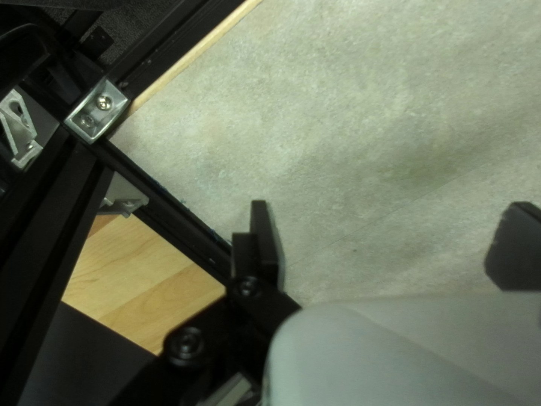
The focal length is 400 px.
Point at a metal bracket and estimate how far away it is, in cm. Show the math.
Pixel: (102, 105)
Endpoints: (77, 133), (118, 89)
Size in pixels = √((118 - 77)² + (133 - 89)²) = 60 px
Real size ≈ 3.4 cm
Depth = focal length · real size / size in pixels = 400 · 3.4 / 60 = 22.7 cm
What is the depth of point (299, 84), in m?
0.226
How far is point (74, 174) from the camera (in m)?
0.211
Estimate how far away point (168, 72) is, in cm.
22.4
